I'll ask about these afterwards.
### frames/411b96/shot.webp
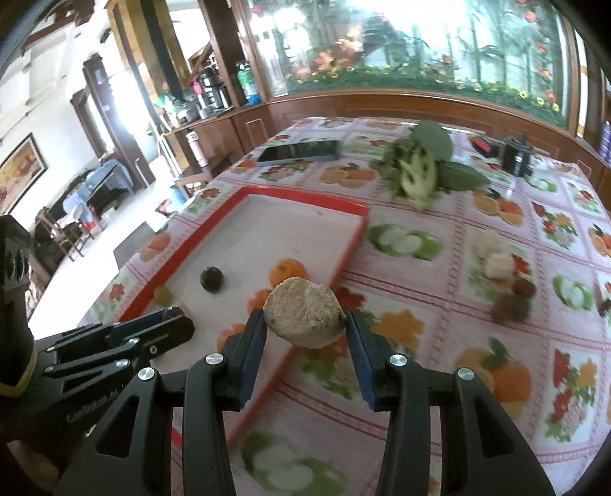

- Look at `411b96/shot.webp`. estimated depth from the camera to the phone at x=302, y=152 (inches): 16.8
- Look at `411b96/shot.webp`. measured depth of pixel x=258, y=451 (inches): 5.2
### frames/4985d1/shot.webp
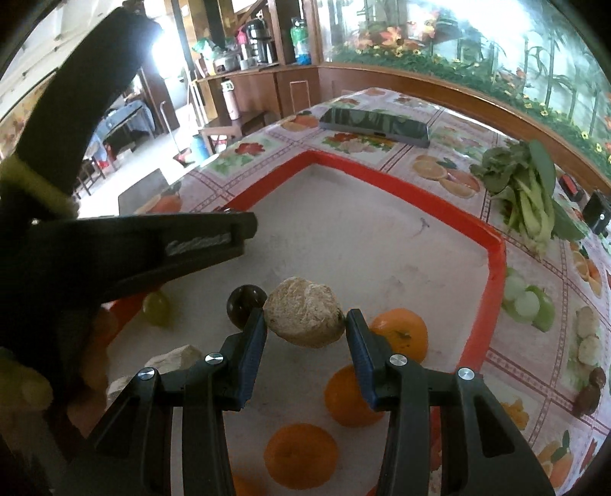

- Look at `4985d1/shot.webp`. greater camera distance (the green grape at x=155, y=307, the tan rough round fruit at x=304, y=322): green grape
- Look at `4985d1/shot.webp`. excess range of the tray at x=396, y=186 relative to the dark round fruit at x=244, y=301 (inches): 1.8
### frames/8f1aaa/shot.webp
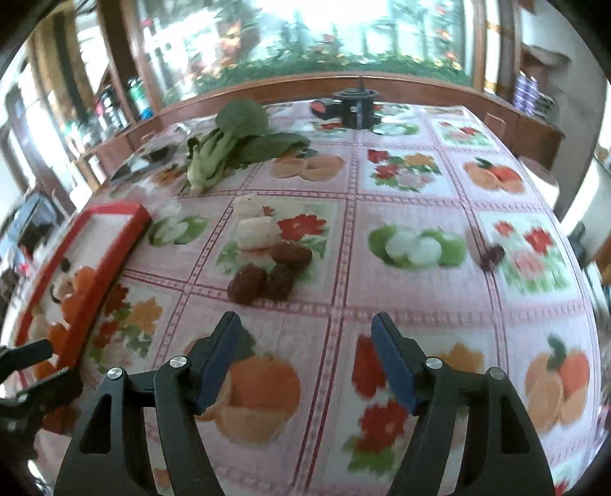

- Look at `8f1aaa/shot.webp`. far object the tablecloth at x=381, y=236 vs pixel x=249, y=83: pixel x=249, y=83
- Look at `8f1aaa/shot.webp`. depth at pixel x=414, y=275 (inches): 6.3
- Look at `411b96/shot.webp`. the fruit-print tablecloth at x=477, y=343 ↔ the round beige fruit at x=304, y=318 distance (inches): 6.2
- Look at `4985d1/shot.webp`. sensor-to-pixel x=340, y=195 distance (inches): 8.2
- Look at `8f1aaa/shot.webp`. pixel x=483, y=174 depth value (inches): 8.4
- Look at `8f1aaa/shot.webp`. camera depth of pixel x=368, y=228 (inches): 7.7
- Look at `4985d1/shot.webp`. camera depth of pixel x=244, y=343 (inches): 3.4
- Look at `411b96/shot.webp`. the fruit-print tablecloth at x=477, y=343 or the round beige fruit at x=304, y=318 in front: round beige fruit
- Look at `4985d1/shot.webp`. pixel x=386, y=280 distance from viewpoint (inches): 6.1
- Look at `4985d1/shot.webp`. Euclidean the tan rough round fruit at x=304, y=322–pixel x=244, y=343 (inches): 1.3
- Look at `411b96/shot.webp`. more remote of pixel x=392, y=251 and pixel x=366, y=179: pixel x=366, y=179
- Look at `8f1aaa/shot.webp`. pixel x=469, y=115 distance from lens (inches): 12.5
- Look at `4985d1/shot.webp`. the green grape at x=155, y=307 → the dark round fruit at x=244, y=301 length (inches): 2.8
